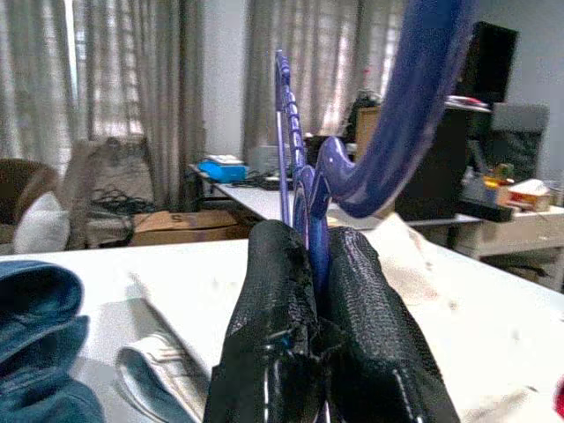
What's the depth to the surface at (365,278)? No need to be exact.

~7 centimeters

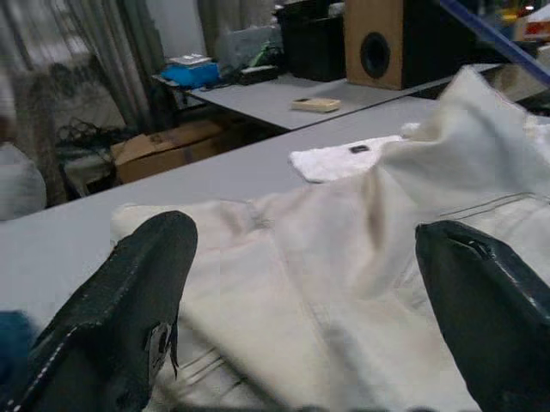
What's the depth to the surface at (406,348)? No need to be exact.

~18 centimeters

